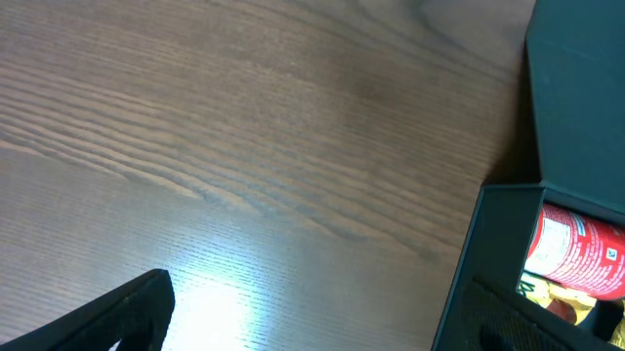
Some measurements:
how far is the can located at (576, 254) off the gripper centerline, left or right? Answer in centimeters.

20.9 centimetres right.

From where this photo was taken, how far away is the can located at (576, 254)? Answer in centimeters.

Approx. 25.0 centimetres.

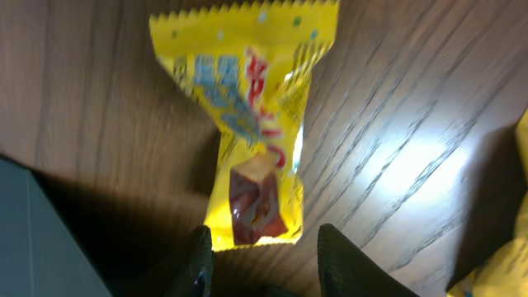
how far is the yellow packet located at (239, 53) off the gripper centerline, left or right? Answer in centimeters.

0.6 centimetres left.

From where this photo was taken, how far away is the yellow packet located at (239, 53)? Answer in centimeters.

Approx. 7.9 centimetres.

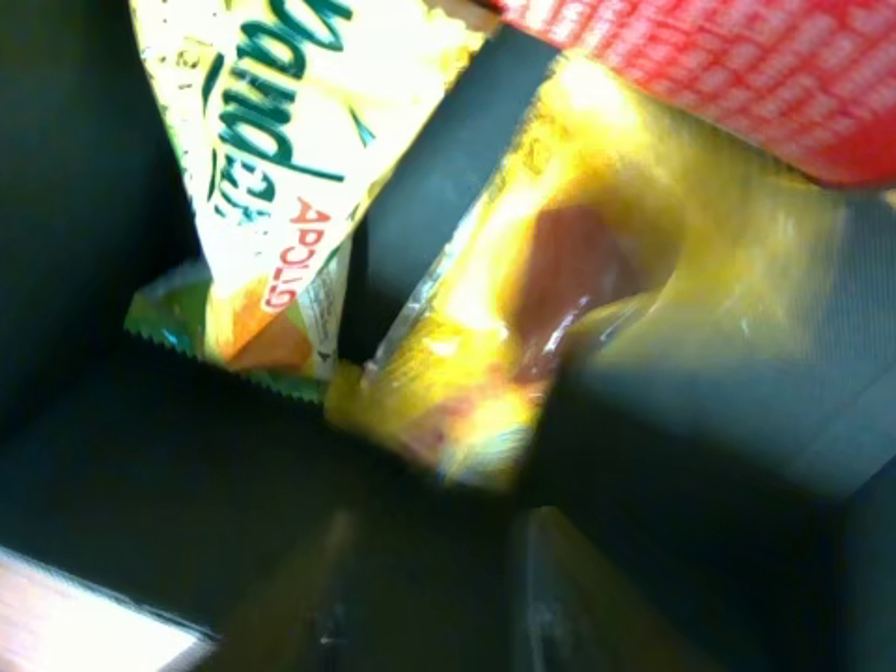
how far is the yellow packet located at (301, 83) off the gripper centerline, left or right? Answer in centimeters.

1.9 centimetres left.

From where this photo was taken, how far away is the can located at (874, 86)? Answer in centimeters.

Approx. 6.1 centimetres.

